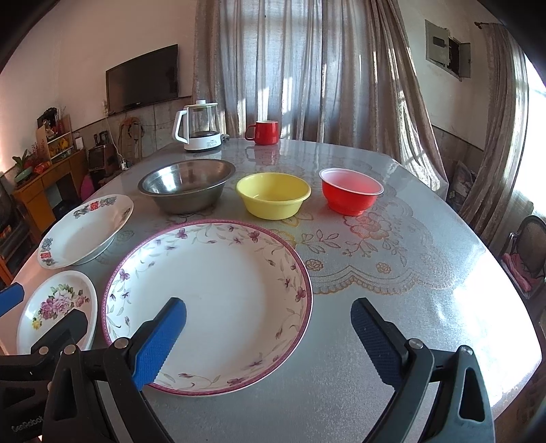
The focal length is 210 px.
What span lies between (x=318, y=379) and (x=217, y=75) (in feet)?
6.774

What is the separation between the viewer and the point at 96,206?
296 millimetres

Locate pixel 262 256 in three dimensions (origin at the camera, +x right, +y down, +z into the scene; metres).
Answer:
(-0.006, 0.020, 0.241)

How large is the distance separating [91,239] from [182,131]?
1.659 ft

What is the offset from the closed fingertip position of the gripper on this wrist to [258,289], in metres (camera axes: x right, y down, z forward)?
(-0.011, 0.015, 0.079)

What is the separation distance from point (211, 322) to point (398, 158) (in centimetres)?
182.5

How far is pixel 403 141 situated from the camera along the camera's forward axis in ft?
4.454

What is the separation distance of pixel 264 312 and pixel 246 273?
0.054m

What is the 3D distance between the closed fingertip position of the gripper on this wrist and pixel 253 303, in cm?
7.1

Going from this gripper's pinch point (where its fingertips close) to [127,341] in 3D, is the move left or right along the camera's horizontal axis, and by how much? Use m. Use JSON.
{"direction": "left", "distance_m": 0.057}

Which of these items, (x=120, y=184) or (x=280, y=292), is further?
(x=120, y=184)

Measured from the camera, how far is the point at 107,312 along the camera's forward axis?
0.474ft

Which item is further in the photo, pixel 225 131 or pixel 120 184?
pixel 225 131

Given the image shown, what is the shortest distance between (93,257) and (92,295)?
0.115 metres

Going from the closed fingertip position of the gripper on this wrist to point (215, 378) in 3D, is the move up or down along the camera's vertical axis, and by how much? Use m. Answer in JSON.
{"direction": "down", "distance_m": 0.069}

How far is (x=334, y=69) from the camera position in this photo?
1.277m

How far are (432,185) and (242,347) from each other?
2094 millimetres

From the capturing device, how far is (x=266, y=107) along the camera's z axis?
1575 millimetres

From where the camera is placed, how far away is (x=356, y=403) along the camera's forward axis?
116mm

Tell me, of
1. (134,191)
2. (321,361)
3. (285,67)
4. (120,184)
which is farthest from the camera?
(285,67)

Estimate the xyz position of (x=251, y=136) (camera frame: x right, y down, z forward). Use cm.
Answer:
(-6.6, -40.1, 75.4)

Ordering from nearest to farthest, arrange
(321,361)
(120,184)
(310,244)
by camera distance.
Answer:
(321,361), (310,244), (120,184)

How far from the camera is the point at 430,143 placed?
1.327 metres

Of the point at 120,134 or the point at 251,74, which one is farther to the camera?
the point at 120,134

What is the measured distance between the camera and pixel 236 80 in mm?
1430

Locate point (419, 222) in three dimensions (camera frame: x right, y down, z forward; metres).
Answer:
(0.301, -0.032, 0.339)

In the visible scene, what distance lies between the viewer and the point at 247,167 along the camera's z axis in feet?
1.664
